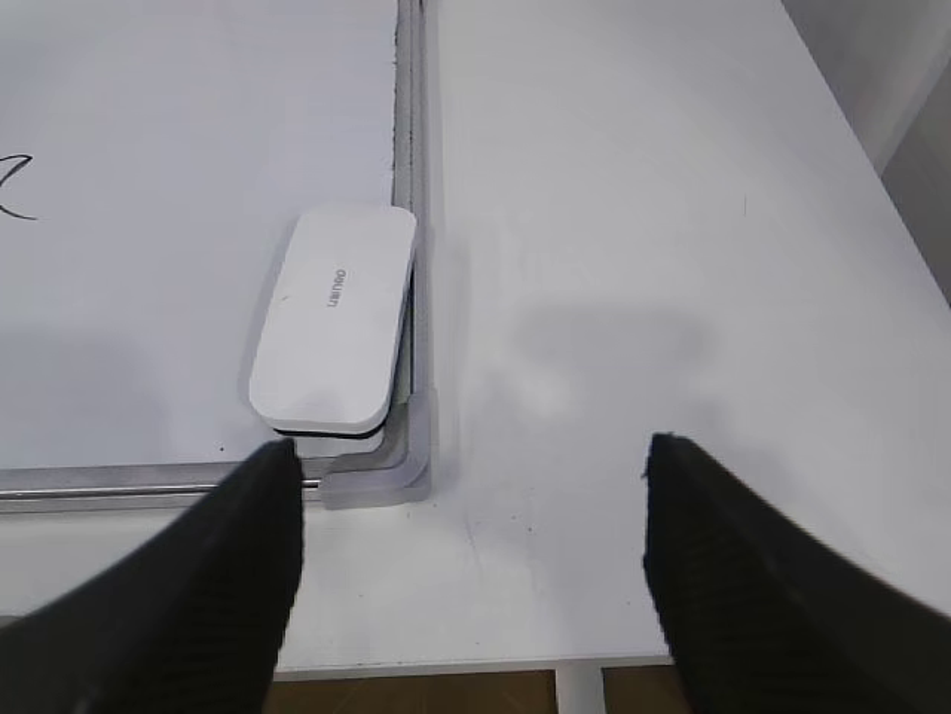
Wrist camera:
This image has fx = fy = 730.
[INFO] required lateral move for the white eraser: left
[INFO] the white eraser forward distance from tips along the gripper's axis (cm): 19.1
